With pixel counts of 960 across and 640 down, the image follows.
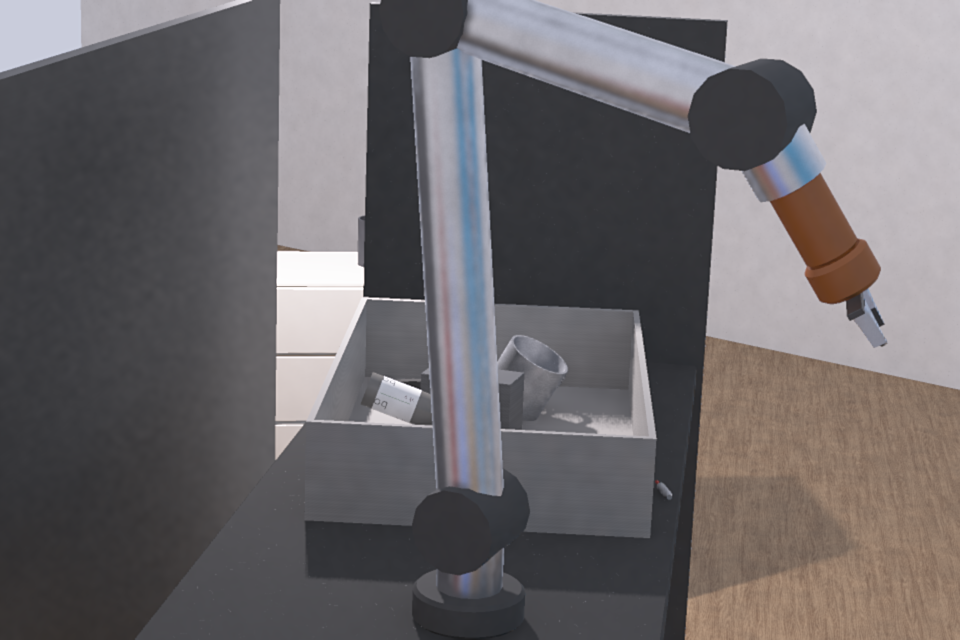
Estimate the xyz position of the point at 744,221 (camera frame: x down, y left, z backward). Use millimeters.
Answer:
(-302, -812, -5851)

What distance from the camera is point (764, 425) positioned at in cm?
511.2

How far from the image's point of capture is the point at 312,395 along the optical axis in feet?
11.952

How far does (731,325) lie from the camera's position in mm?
5945

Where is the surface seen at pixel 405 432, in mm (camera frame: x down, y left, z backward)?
(129, 85, -2179)

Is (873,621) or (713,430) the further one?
(713,430)

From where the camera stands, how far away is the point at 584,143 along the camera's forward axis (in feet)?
9.384

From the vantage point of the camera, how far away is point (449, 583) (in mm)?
1917

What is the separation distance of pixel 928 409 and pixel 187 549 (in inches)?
124.98

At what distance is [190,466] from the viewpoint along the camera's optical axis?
2587mm

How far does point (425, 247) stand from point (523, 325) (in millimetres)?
909

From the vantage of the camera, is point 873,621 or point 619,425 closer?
point 619,425

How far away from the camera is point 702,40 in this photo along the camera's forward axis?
110.16 inches

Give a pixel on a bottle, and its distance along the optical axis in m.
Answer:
(398, 400), 2.366 m

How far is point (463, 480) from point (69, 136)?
0.569m

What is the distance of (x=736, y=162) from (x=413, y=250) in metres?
1.352

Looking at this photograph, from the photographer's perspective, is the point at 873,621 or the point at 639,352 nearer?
the point at 639,352

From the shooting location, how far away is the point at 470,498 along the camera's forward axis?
1872 mm
